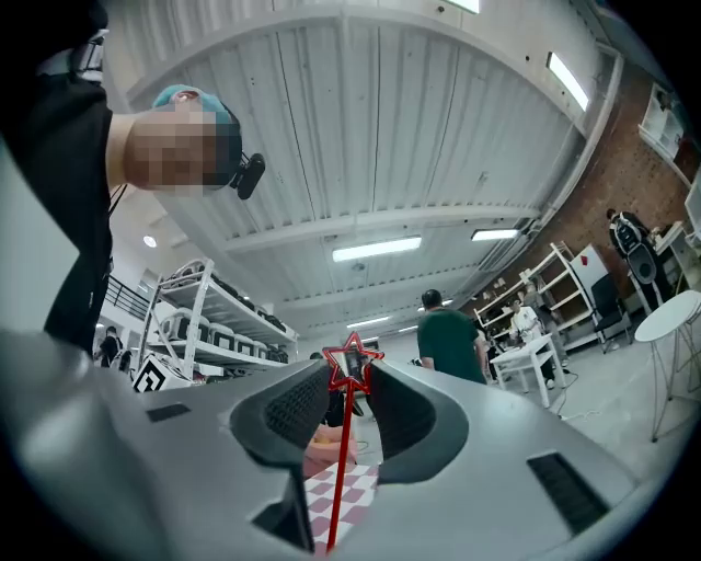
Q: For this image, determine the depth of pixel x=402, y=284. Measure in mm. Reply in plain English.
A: Pixel x=402, y=284 is at a depth of 3721 mm.
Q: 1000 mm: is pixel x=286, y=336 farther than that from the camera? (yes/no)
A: yes
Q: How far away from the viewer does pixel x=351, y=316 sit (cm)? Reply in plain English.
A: The camera is separated from pixel x=351, y=316 by 504 cm.
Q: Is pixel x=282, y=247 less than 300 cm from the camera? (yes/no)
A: yes
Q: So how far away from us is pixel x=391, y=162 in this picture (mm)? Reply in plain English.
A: The z-distance from the camera to pixel x=391, y=162 is 1499 mm.
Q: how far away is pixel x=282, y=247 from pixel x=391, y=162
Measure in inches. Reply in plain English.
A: A straight line from pixel x=391, y=162 to pixel x=282, y=247 would be 70 in long.
